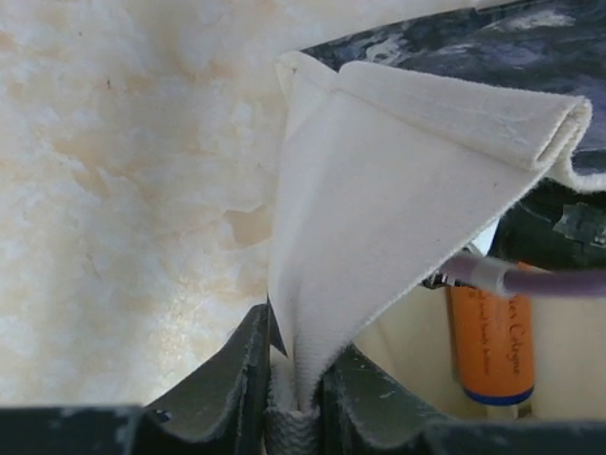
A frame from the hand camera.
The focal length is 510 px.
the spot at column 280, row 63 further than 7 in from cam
yep
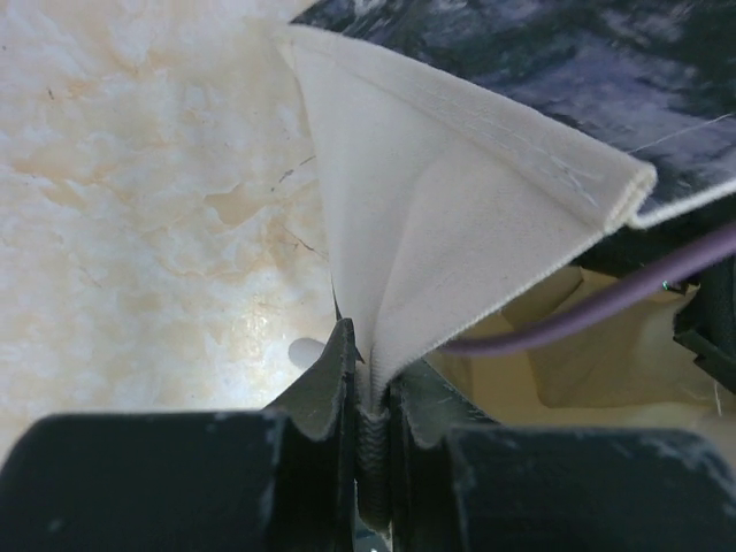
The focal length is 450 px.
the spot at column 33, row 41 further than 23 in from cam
nope
